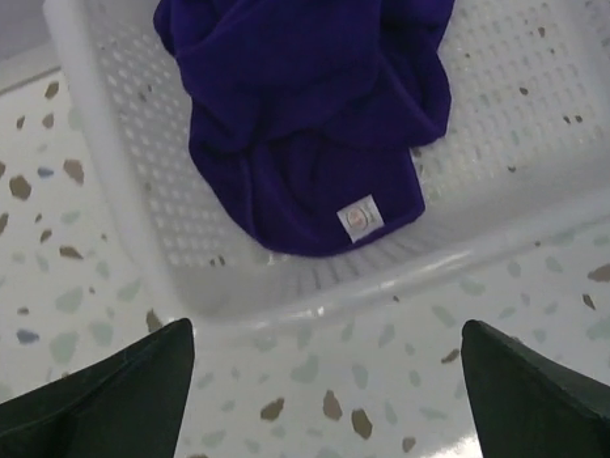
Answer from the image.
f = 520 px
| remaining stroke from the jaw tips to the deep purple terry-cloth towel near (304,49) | 195 millimetres |
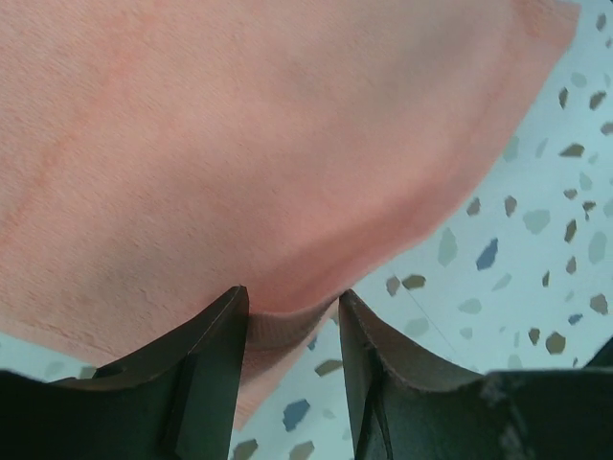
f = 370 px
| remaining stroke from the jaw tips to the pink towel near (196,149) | 46 millimetres |
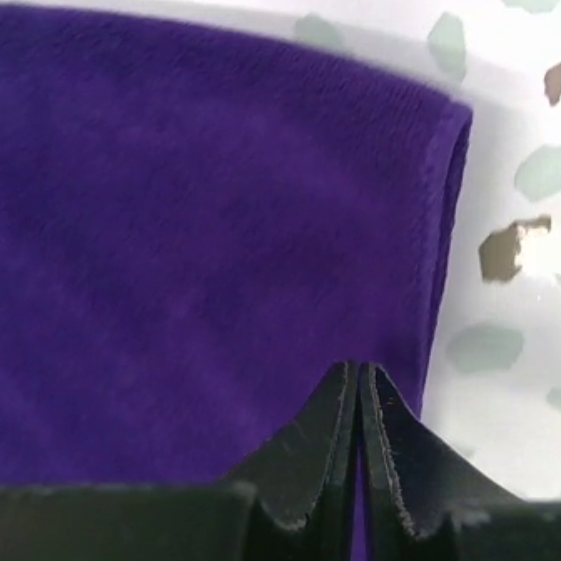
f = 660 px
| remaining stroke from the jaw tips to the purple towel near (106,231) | 35 millimetres |
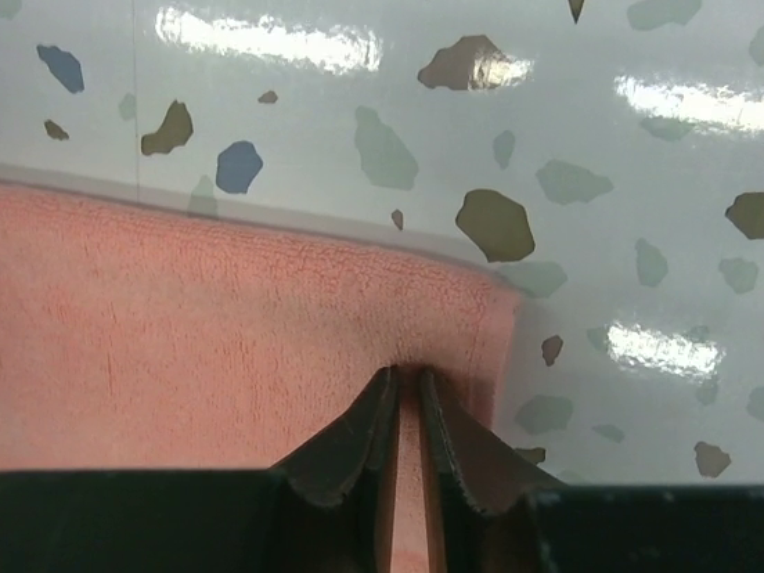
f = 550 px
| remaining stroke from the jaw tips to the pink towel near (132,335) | 18 millimetres |
